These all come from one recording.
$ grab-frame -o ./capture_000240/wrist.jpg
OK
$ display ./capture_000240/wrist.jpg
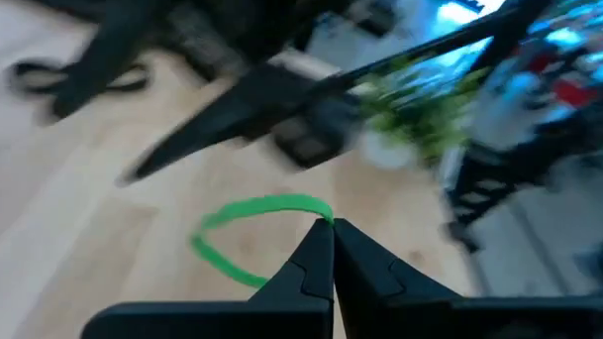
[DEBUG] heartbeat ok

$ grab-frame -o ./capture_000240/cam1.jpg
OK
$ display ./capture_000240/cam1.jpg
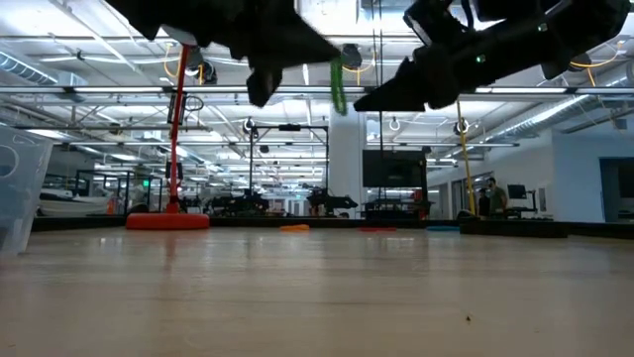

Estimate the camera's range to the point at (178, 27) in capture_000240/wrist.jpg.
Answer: 166 mm
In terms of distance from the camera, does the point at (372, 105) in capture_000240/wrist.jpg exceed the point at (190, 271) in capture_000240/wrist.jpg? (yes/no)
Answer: yes
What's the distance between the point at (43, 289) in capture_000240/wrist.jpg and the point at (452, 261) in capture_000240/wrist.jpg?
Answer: 408 mm
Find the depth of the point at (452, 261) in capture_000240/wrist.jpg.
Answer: 396 mm
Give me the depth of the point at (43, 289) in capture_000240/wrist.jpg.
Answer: 217 mm
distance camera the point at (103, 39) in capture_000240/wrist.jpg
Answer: 129 mm
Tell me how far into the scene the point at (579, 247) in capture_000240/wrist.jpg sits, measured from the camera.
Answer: 2237 mm
